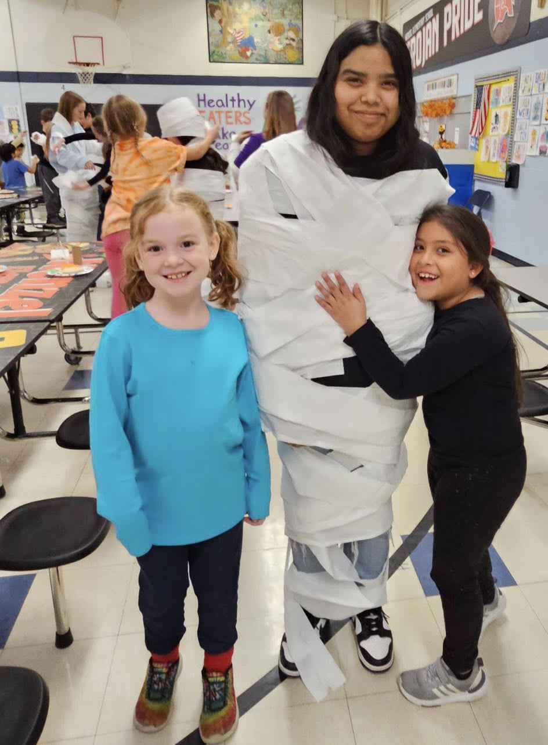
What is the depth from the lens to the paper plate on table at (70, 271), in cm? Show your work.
Edge pixels: (46, 271), (93, 270)
Physical size across the view: about 23.0 cm
Size in pixels = sqrt((93 - 46)^2 + (271 - 270)^2) = 47 px
Focal length: about 580 px
Depth = focal length * physical size / size in pixels = 580 * 23.0 / 47 = 283.8 cm
